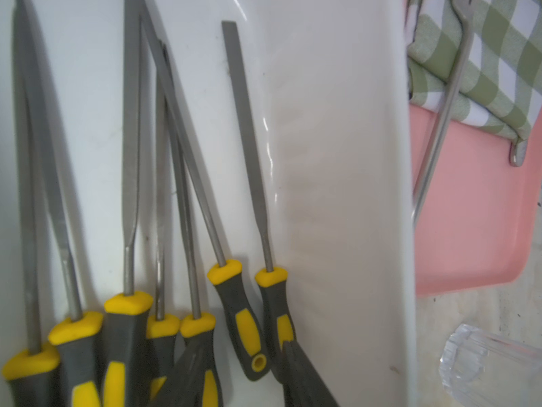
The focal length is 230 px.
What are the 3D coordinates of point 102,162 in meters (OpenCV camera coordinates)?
(-0.067, -0.015, 0.084)

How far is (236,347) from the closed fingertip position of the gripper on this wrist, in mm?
8

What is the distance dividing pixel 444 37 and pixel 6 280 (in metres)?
0.254

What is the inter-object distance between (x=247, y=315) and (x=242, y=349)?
0.013 meters

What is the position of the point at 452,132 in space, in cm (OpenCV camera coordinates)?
(13.6, -5.0, 19.2)

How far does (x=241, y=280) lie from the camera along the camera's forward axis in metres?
0.097

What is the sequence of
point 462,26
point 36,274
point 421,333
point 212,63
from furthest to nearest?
point 421,333 → point 462,26 → point 212,63 → point 36,274

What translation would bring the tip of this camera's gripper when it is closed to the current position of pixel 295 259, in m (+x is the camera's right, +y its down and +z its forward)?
(0.022, -0.028, 0.023)

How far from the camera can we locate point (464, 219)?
0.212 metres

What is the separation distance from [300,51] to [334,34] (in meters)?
0.014

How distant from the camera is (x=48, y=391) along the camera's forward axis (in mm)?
66

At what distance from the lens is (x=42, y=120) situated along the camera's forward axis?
7.1 centimetres

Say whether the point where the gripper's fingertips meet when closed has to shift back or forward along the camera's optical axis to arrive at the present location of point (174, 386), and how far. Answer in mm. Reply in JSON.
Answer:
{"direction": "back", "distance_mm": 31}

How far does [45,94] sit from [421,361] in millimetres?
292

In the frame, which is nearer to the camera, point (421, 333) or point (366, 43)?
point (366, 43)

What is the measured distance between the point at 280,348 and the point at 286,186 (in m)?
0.069

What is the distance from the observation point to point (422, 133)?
0.577 feet

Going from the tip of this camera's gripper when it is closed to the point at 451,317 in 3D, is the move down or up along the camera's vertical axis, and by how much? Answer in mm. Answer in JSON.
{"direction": "down", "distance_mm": 41}

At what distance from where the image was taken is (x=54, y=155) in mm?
75

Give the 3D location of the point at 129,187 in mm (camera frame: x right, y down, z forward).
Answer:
(-56, -6, 84)

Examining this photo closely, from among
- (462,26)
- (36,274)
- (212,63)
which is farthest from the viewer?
(462,26)

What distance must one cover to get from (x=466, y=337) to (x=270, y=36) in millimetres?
288

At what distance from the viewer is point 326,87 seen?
0.086 metres

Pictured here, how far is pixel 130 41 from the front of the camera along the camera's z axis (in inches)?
3.31

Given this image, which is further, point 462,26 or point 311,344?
point 462,26

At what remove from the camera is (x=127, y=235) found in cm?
8.1
